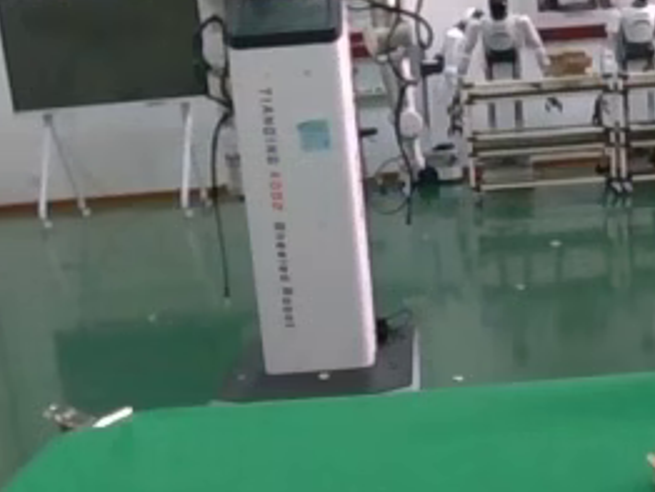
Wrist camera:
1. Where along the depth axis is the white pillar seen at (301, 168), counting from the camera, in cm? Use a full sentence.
The depth of the white pillar seen at (301, 168) is 280.1 cm.
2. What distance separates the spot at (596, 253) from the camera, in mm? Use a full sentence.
Measured from the camera, the spot at (596, 253) is 4437 mm away.
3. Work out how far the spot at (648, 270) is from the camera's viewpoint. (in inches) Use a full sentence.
The range from the camera to the spot at (648, 270) is 161.7 in.
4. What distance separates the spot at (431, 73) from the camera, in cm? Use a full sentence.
The spot at (431, 73) appears at a camera distance of 613.6 cm.
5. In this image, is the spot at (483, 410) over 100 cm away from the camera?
Nope.
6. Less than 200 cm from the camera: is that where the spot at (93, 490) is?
Yep.
